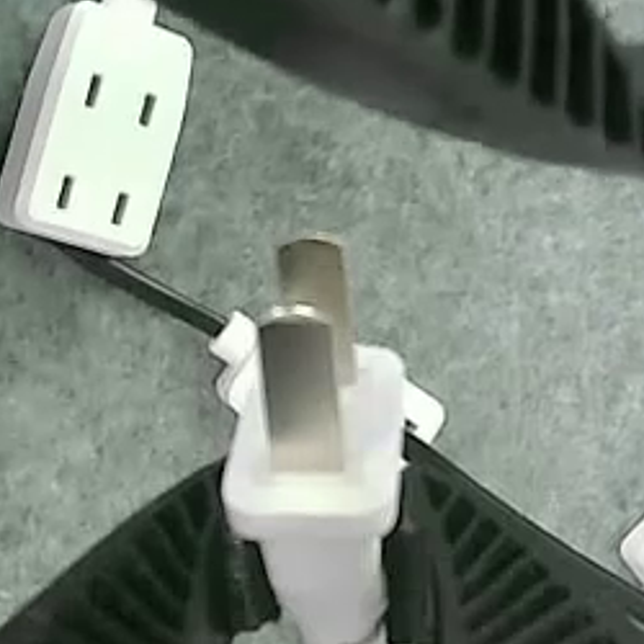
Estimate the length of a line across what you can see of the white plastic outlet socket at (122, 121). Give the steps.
Actual size ≈ 3.2 cm
Endpoints: (25, 94), (178, 137)
Size in the image = √((178 - 25)² + (137 - 94)²) = 159 px
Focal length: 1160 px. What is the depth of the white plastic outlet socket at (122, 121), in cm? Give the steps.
Distance = focal length · actual size / size in the image = 1160 · 3.2 / 159 = 23.3 cm
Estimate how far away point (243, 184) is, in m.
0.277
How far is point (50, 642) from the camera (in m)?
0.097
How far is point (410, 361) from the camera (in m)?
0.301
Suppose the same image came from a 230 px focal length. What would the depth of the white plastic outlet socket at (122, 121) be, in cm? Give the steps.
Distance = focal length · actual size / size in the image = 230 · 3.2 / 159 = 4.6 cm
